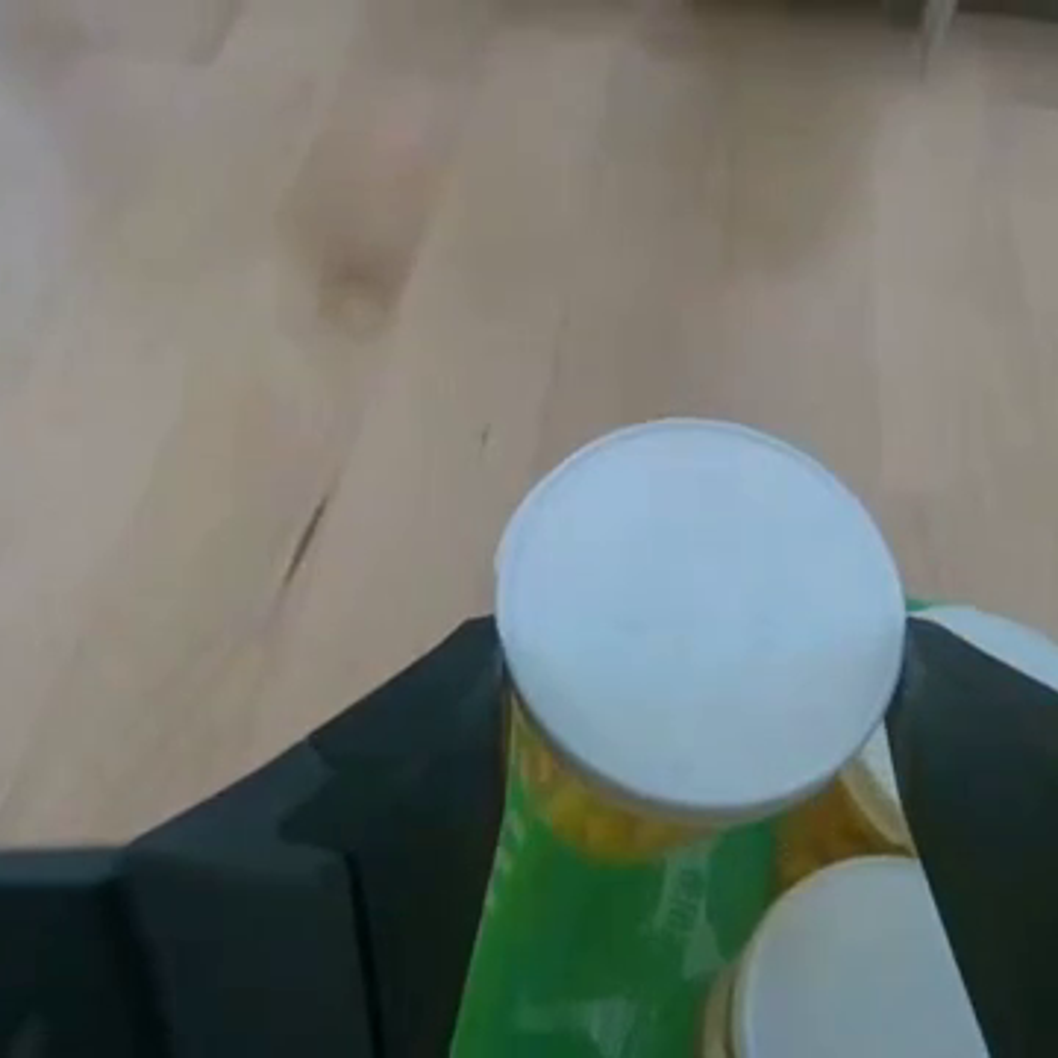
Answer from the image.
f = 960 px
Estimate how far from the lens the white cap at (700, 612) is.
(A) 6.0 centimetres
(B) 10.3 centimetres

B

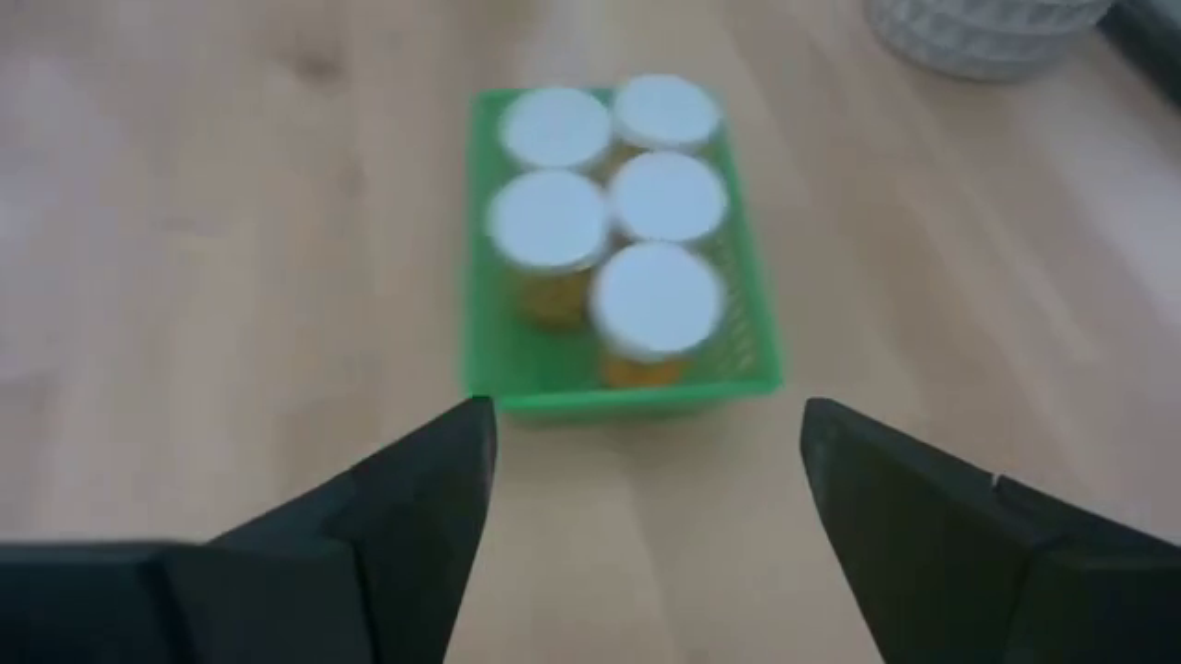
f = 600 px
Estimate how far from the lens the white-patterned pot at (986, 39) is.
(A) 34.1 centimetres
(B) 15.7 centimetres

A

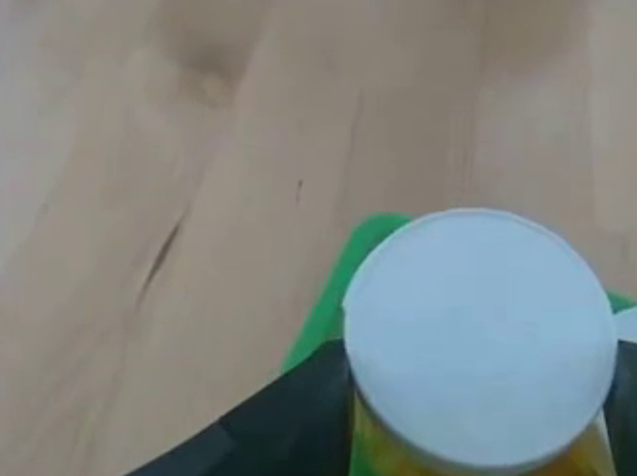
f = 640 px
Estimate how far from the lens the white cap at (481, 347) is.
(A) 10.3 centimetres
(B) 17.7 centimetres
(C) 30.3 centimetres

A

